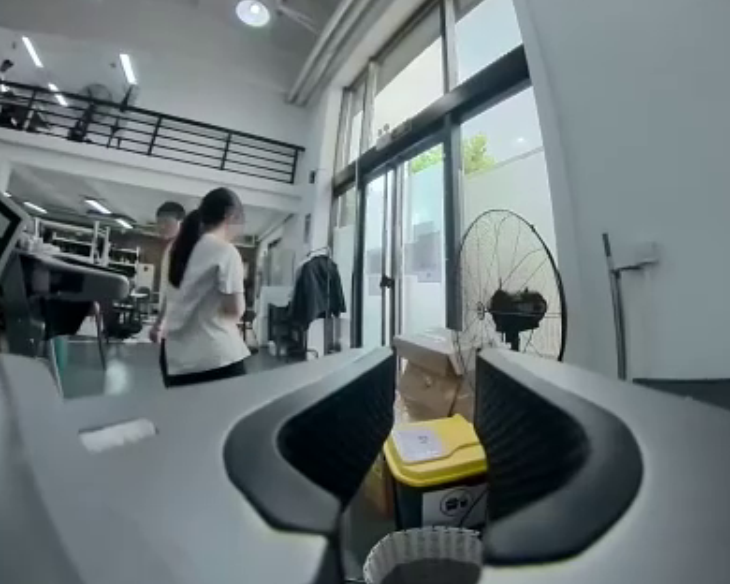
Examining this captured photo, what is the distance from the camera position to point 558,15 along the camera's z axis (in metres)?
0.778

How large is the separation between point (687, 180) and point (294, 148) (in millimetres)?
5911

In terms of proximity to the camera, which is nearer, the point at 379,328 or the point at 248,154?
the point at 379,328

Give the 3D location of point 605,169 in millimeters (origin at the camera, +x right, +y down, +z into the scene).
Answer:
(962, -448, 806)

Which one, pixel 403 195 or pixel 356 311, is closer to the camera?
pixel 403 195

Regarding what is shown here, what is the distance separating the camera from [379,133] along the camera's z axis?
2.937 metres

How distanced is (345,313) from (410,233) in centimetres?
179.6

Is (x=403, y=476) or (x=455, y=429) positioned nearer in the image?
(x=403, y=476)

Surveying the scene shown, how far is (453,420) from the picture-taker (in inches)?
48.40

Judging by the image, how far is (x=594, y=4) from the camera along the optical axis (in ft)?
1.969

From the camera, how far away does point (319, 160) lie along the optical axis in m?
4.336

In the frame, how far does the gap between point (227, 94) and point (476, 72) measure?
4942 mm

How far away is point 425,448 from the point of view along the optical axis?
1022 mm

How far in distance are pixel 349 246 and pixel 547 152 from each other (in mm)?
3055

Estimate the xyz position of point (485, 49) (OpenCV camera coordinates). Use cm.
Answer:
(92.9, -196.1, 161.8)

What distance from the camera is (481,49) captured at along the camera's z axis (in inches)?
65.33

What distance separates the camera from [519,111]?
1465 millimetres

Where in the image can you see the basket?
[420,573]
